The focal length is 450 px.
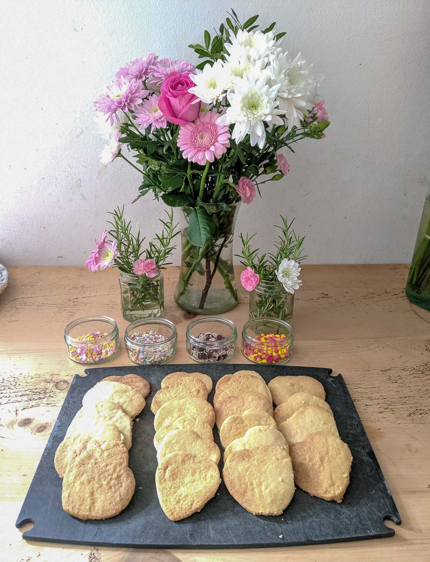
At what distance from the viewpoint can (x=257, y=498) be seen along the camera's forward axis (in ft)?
2.26

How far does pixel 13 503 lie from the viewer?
27.8 inches

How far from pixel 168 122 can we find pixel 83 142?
381 millimetres

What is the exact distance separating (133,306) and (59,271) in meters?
0.36

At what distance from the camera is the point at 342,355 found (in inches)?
41.4

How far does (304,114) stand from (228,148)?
0.54 ft

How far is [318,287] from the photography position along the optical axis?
1.33 metres

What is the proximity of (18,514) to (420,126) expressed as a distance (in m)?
1.31

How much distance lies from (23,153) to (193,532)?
3.39 ft

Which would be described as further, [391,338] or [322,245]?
[322,245]

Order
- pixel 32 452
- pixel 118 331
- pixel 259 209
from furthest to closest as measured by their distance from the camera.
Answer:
pixel 259 209, pixel 118 331, pixel 32 452

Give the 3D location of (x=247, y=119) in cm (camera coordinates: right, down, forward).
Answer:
(6, -28, 78)

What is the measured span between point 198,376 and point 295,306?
1.34ft

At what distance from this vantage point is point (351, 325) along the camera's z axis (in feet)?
3.79

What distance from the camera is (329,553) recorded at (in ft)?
2.13

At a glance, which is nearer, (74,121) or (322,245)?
(74,121)

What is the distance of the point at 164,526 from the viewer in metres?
0.67

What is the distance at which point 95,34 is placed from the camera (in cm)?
110

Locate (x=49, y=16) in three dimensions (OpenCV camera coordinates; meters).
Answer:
(-0.40, -0.64, 1.08)

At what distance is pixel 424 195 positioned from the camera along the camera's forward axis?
135 cm

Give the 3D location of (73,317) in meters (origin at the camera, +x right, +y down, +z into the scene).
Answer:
(-0.37, 0.09, 1.16)

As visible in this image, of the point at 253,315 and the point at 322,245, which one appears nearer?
the point at 253,315

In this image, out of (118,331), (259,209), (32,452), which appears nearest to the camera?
(32,452)
